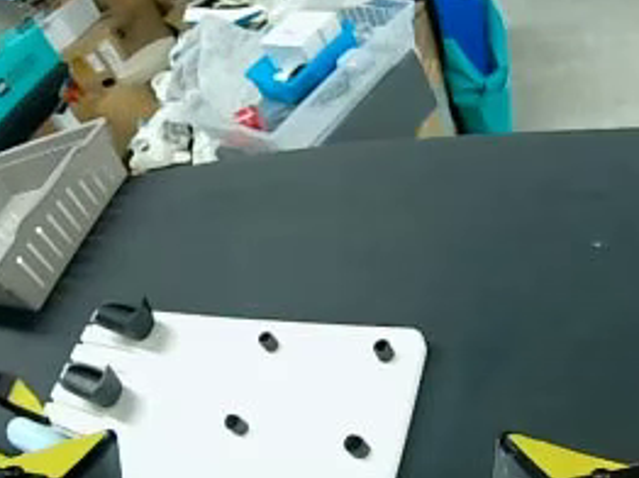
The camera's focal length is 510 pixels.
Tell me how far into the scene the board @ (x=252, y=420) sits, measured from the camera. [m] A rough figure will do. Close to 0.30 m.
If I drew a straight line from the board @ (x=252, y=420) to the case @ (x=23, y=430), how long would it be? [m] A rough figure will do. They're about 0.17 m apart.
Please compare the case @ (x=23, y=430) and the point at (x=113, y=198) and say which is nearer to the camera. Should be the case @ (x=23, y=430).
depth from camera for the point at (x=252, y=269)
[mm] The point at (x=252, y=269) sits about 406 mm away.
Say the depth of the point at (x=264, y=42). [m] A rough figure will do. Approximately 0.80 m.
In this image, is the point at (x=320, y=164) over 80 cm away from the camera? No.
